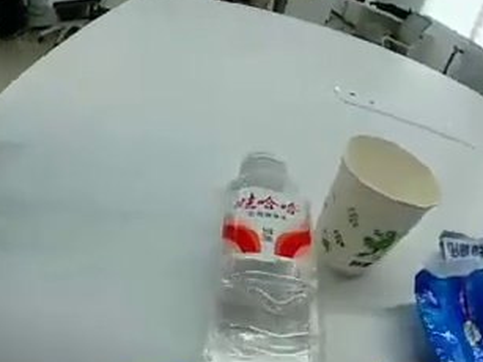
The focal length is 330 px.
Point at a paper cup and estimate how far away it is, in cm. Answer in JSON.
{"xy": [359, 217], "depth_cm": 19.0}
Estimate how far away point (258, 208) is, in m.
0.17
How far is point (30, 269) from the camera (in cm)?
16.2
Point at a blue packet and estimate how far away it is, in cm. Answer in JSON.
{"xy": [457, 315], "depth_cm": 20.6}
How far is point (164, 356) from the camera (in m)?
0.16
